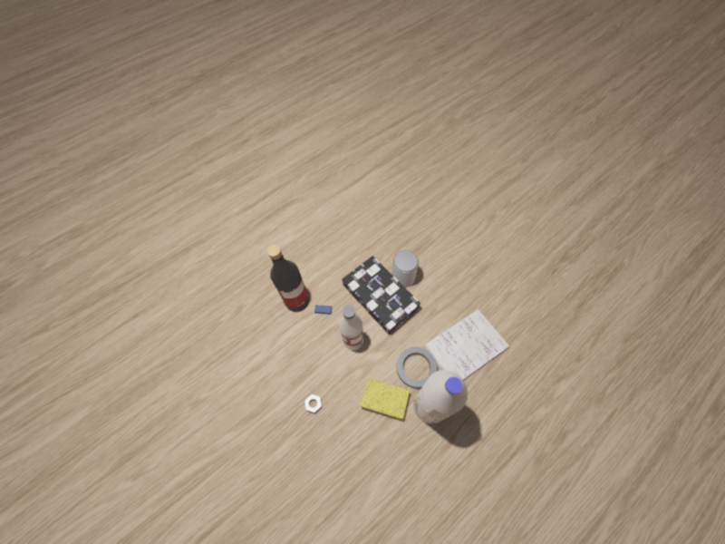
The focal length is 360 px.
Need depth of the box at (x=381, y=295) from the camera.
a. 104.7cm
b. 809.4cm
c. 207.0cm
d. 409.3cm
a
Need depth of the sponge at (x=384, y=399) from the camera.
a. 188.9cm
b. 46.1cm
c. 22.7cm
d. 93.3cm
d
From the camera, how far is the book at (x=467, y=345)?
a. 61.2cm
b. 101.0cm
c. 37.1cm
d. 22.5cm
b
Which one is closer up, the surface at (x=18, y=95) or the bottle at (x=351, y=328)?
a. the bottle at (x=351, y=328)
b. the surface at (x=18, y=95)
a
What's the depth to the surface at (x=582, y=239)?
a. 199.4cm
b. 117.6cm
b
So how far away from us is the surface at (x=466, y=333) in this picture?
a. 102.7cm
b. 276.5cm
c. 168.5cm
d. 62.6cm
a
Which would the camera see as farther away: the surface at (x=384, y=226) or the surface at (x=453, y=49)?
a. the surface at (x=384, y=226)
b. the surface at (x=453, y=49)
b
